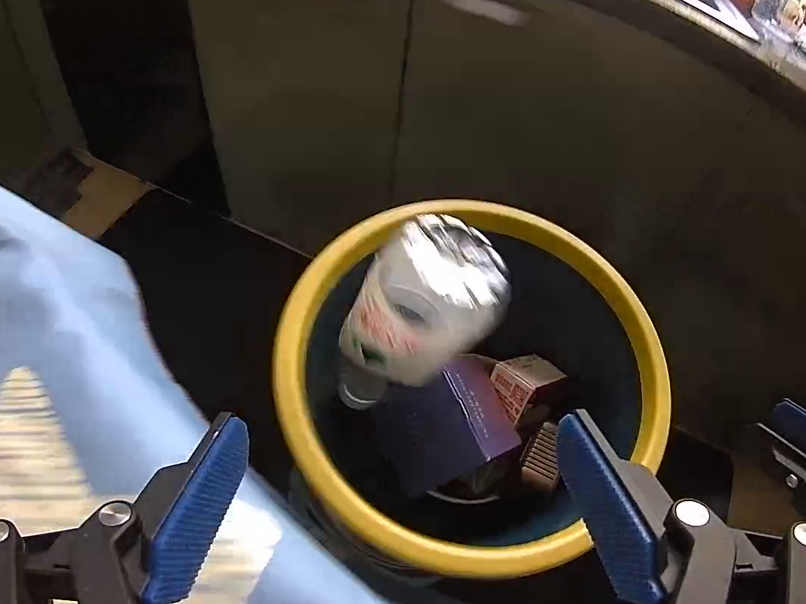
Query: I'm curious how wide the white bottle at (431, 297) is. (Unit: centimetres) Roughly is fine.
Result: 7 cm
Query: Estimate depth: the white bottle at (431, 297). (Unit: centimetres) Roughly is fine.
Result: 23 cm
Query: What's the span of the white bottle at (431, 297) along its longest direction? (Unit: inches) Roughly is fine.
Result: 4 in
